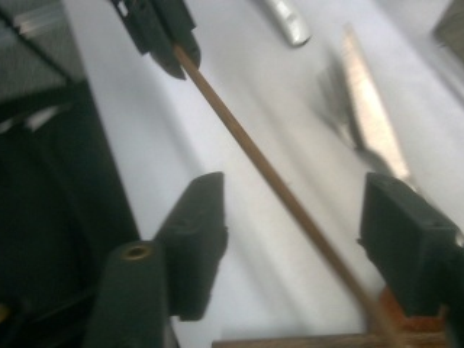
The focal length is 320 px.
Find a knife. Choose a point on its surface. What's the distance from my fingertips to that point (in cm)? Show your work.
Where the fingertips would meet: at (289, 192), depth ~ 11.2 cm
Knife: at (371, 123), depth ~ 20.9 cm
Ahead = object depth - fingertip depth = 20.9 - 11.2 = 9.7 cm
Right of the fingertips ~ 6.2 cm
Down from the fingertips ~ -4.0 cm
Total distance = sqrt(ahead**2 + right**2 + down**2) = sqrt(9.7**2 + 6.2**2 + (-4.0)**2) = 12.2 cm
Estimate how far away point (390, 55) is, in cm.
24.6
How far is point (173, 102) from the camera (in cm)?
23.1
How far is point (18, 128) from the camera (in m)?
0.303
